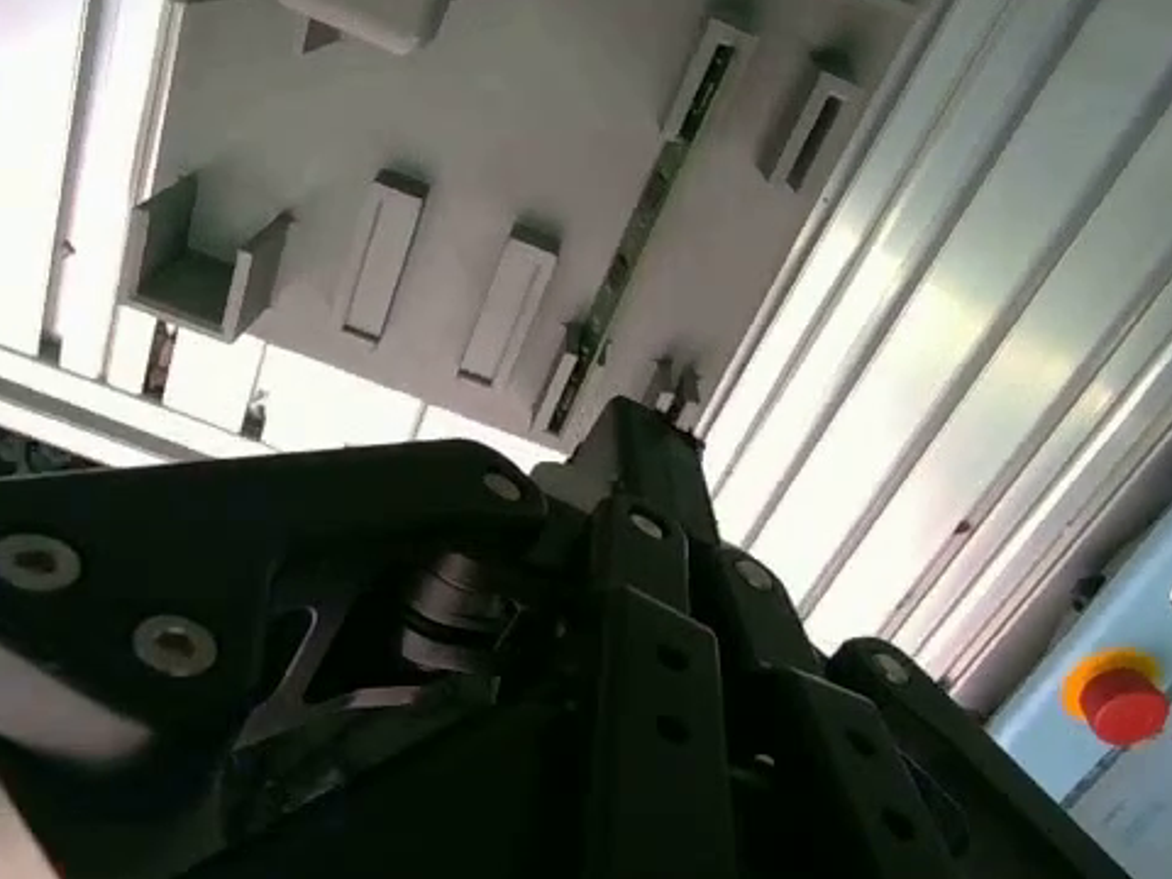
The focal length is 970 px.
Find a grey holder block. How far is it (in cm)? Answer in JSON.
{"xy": [196, 289], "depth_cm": 32.0}
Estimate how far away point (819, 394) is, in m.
0.36
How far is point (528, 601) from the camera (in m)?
0.11
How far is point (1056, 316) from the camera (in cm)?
34.2
